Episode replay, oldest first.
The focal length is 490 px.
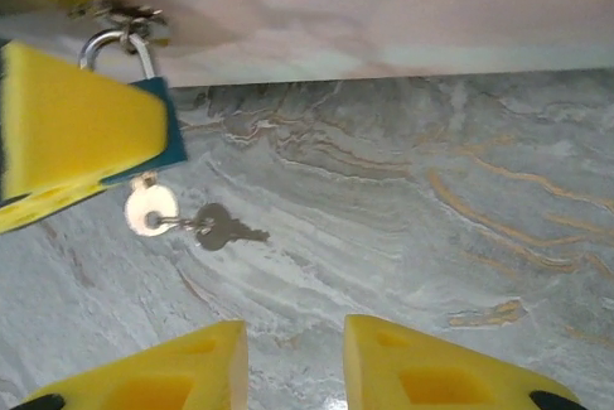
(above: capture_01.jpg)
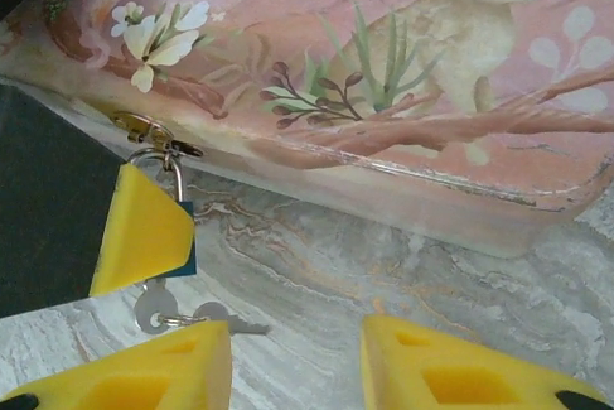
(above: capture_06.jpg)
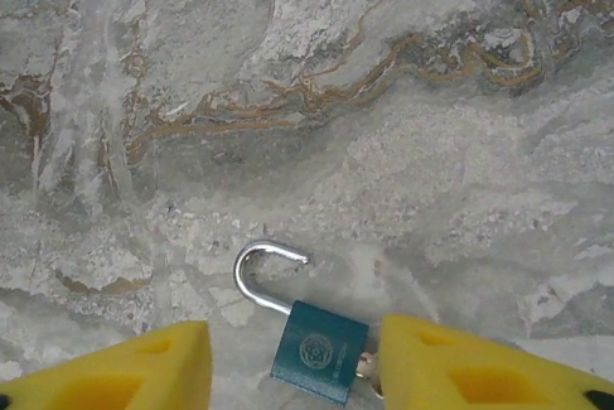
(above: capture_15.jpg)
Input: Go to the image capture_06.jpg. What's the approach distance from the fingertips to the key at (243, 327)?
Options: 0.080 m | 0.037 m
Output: 0.080 m
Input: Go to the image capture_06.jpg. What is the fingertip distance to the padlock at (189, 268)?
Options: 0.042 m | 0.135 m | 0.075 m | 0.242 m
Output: 0.075 m
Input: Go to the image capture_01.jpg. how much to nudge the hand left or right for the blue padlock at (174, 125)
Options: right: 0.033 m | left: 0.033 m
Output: left: 0.033 m
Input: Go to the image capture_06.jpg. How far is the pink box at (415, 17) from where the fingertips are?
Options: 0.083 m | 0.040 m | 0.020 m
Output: 0.083 m
